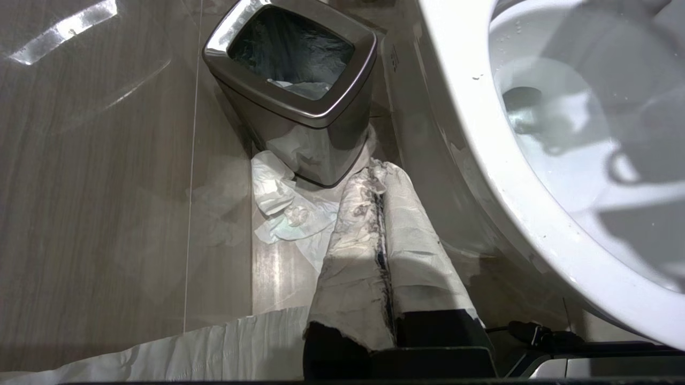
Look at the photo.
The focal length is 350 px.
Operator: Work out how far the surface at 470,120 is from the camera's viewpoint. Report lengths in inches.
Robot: 13.1 inches
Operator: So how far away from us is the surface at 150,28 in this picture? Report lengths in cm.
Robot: 41.0 centimetres
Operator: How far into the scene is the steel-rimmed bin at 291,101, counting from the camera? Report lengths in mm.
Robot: 489 millimetres
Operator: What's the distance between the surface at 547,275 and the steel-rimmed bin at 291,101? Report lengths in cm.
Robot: 37.1 centimetres
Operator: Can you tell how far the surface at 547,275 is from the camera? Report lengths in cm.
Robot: 31.4 centimetres
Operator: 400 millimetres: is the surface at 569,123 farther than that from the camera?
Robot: yes
